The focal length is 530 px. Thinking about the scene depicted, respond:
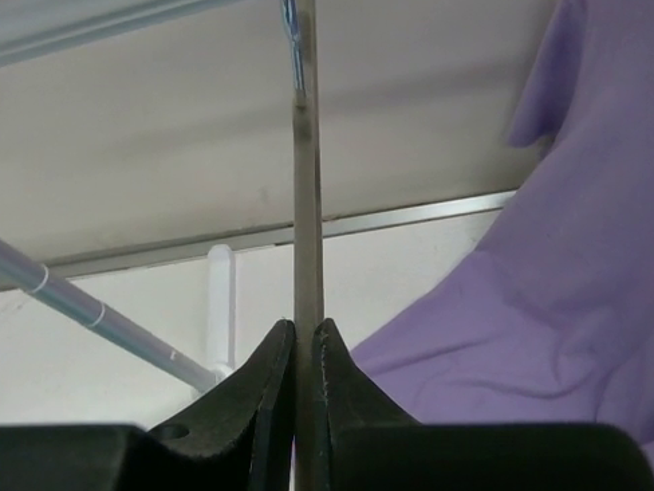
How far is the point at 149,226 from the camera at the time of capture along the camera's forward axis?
738 millimetres

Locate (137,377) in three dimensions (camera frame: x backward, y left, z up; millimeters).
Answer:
(-665, 241, -168)

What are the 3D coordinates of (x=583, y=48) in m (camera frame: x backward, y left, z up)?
(-0.421, -0.203, 0.155)

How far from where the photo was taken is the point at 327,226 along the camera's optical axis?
28.06 inches

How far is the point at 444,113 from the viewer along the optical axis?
1.862 feet

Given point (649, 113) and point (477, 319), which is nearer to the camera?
point (649, 113)

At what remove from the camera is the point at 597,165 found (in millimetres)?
403

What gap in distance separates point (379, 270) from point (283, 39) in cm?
29.3

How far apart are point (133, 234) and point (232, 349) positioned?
244 millimetres

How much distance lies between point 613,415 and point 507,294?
0.515 feet

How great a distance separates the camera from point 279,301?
0.663 metres

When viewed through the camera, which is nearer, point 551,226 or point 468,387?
point 551,226

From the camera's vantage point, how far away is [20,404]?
69.4 centimetres

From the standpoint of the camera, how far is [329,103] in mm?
550

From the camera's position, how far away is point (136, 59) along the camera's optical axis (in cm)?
49.1

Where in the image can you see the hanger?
(306,162)

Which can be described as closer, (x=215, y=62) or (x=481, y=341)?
(x=215, y=62)

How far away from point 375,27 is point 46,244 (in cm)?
57.8
